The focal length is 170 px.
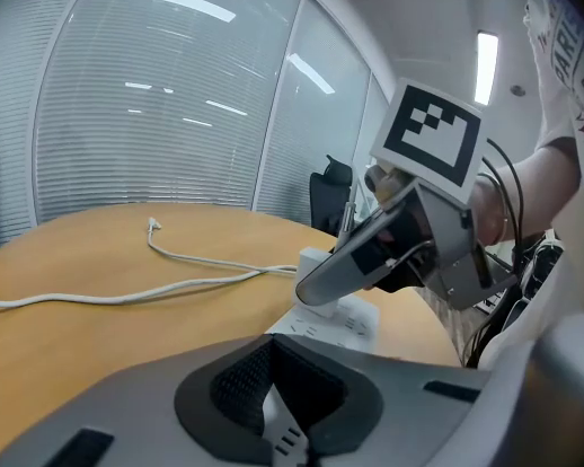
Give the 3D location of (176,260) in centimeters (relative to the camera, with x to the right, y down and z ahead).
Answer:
(-18.2, 3.9, 22.9)

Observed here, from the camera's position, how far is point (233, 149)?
2.598 feet

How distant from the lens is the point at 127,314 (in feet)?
0.36

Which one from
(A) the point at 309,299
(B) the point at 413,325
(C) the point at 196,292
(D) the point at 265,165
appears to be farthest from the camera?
(D) the point at 265,165

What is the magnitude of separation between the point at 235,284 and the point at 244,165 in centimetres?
80.7

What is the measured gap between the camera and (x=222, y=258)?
0.899ft

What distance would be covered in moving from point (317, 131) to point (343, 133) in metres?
0.38

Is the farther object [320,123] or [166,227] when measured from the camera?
[320,123]

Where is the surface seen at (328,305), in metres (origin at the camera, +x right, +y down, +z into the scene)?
(0.038, 0.071, 0.159)

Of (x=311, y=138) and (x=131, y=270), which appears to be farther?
(x=311, y=138)

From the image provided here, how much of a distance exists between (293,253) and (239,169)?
2.191 ft

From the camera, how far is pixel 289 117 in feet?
3.10

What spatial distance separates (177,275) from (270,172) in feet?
2.97

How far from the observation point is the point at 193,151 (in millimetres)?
655

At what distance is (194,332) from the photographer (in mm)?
123

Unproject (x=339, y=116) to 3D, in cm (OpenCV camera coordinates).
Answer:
(41.1, -97.1, 128.1)

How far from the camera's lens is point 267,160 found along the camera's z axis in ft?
3.13

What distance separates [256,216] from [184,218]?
31.0 cm

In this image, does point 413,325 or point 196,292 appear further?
point 413,325

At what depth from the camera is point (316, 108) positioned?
1.07 m

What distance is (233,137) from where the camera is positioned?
767mm

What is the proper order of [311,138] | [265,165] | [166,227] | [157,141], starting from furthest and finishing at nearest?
1. [311,138]
2. [265,165]
3. [157,141]
4. [166,227]

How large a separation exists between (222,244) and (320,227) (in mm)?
819
